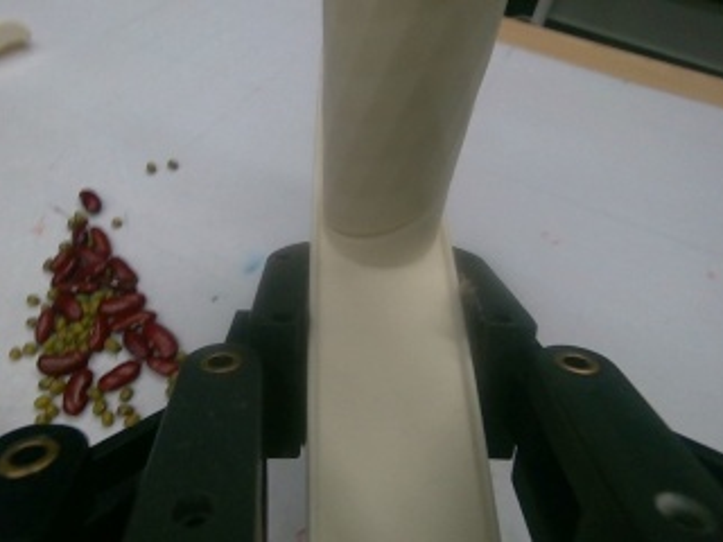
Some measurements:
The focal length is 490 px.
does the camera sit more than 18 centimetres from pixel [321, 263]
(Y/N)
N

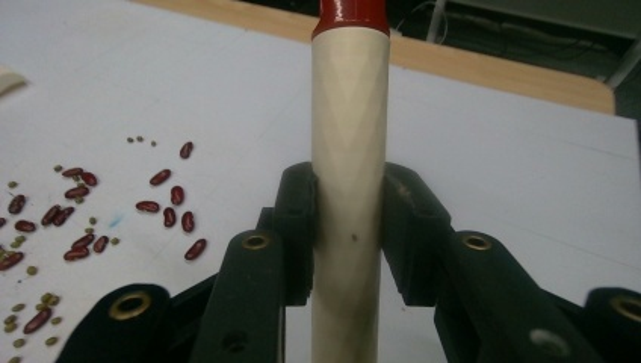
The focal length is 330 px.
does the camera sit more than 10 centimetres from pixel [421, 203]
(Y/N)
N

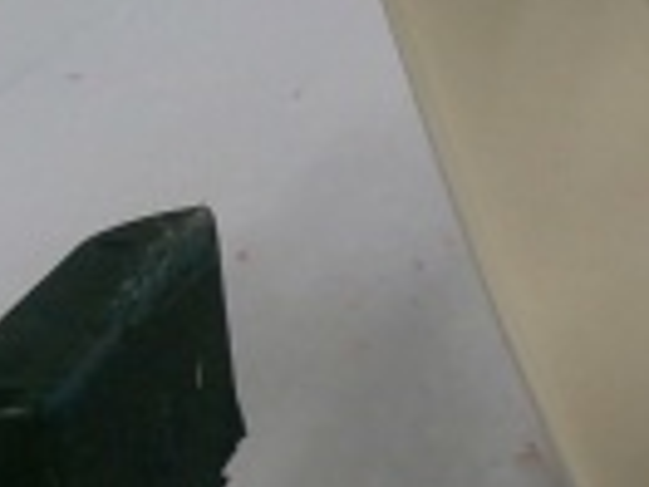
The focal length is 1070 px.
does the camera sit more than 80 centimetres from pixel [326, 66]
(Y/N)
N

